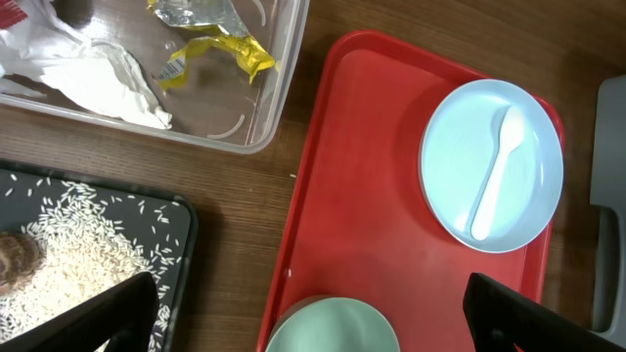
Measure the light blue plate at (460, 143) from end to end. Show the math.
Actual size: about 18.5 cm
Edge pixels: (491, 79), (491, 251)
Size in pixels = 251 - 79 = 172 px
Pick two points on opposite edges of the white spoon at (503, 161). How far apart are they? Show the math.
Actual size: about 15.4 cm
Edge pixels: (481, 239), (518, 110)
Size in pixels = sqrt((518 - 481)^2 + (239 - 110)^2) = 134 px
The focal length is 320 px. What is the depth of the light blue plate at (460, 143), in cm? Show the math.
Depth = focal length * actual size / size in pixels = 320 * 18.5 / 172 = 34.4 cm
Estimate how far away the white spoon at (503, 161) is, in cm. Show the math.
Depth = focal length * actual size / size in pixels = 320 * 15.4 / 134 = 36.8 cm
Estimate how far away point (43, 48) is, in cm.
24.5
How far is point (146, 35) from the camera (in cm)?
27.3
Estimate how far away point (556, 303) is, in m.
0.377
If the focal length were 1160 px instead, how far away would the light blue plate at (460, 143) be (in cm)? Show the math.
Depth = focal length * actual size / size in pixels = 1160 * 18.5 / 172 = 124.8 cm
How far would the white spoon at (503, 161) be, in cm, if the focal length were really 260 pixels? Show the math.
Depth = focal length * actual size / size in pixels = 260 * 15.4 / 134 = 29.9 cm
